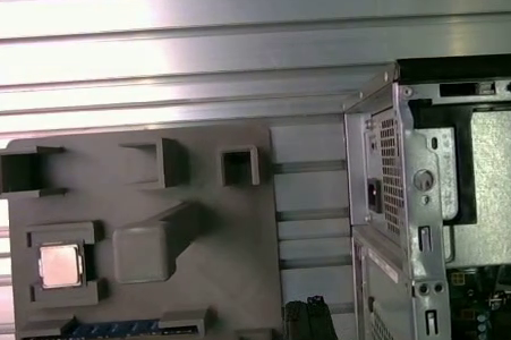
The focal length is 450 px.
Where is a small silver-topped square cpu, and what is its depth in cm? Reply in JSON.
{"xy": [60, 260], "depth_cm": 35.4}
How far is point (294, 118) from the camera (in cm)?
38.0
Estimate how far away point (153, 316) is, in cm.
36.6
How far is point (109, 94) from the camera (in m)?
0.379
